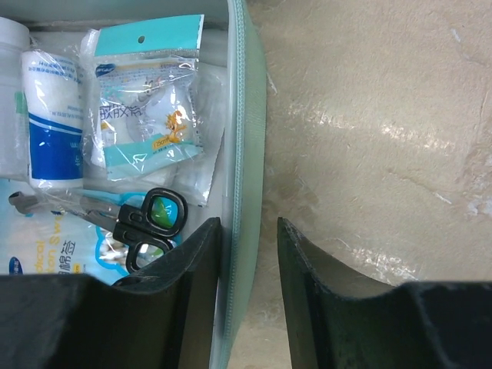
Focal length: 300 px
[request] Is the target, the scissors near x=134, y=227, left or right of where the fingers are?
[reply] Left.
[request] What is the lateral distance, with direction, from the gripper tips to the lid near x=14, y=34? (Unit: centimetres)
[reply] 15.2 centimetres to the left.
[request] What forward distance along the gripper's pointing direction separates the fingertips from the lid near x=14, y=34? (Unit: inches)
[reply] Approx. 4.7 inches.
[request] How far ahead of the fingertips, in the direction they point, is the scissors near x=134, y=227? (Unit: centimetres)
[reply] About 2.8 centimetres.
